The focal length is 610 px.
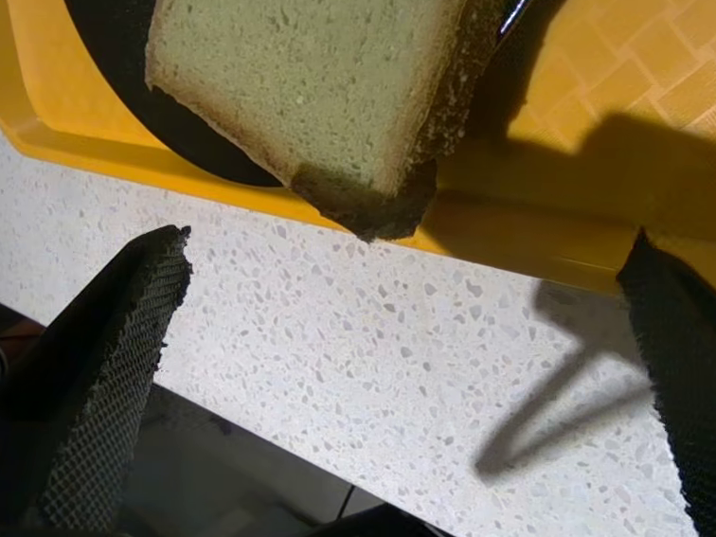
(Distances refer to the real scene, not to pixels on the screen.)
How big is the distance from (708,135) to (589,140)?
2.3 cm

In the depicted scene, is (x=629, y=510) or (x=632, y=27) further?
(x=629, y=510)

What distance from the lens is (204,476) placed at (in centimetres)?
186.1

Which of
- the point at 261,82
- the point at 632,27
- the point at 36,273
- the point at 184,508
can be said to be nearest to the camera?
the point at 632,27

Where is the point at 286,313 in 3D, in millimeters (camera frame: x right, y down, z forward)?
(-26, 16, 225)

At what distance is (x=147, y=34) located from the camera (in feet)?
0.64

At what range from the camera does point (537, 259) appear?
0.14 metres

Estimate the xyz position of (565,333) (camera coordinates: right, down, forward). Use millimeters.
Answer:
(53, 17, 157)

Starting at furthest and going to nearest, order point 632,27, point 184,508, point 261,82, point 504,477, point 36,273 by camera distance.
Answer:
point 184,508 → point 36,273 → point 504,477 → point 261,82 → point 632,27

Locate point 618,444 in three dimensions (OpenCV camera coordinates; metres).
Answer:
(0.067, 0.045, 0.157)

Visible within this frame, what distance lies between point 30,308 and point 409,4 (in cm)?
35.0

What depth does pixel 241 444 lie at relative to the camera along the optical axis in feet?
5.78

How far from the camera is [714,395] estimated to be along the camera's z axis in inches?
3.58

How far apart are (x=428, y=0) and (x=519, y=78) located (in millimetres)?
38

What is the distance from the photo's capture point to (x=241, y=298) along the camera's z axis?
24.0cm

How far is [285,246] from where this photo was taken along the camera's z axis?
0.21m

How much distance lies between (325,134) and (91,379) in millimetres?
77

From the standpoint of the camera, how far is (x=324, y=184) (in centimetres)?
13.9

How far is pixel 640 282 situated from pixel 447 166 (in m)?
0.06

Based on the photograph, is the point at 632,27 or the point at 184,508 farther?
the point at 184,508

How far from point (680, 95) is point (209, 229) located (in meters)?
0.17

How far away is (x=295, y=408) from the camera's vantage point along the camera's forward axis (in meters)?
0.24

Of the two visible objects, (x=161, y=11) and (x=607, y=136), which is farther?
(x=161, y=11)
